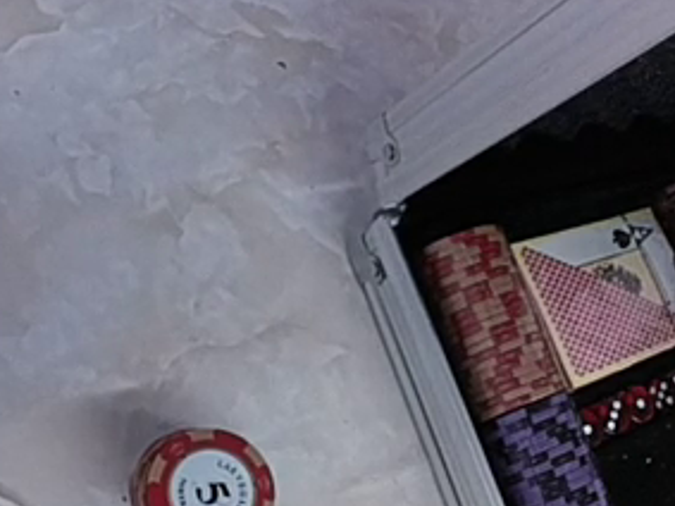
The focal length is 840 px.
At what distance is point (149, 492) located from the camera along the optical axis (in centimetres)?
24.0

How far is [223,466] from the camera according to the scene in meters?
0.250

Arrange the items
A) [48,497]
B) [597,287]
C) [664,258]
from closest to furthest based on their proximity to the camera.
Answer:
[48,497], [597,287], [664,258]

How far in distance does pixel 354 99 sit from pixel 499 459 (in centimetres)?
17.0

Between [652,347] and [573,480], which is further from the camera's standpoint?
[652,347]

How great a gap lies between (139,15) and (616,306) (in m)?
0.238

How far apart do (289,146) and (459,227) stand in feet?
0.262

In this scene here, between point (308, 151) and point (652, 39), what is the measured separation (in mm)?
177

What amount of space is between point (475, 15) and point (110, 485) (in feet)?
0.970

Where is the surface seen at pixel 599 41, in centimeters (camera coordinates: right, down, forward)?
(7.1, -5.6, 21.5)

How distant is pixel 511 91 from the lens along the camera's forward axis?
248 mm

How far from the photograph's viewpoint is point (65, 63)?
320mm

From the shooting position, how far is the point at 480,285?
1.001 ft

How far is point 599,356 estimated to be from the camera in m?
0.333

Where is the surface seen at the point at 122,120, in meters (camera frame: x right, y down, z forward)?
(-0.084, -0.051, 0.320)

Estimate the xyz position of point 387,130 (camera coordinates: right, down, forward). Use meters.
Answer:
(0.019, -0.045, 0.311)

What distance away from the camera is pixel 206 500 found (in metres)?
0.244

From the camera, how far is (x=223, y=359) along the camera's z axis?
0.983 feet

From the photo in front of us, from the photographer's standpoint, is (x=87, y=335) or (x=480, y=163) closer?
(x=87, y=335)

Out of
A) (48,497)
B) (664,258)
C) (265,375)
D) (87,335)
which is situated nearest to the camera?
(48,497)

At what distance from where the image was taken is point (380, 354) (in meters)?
0.324

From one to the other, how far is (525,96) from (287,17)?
0.539ft
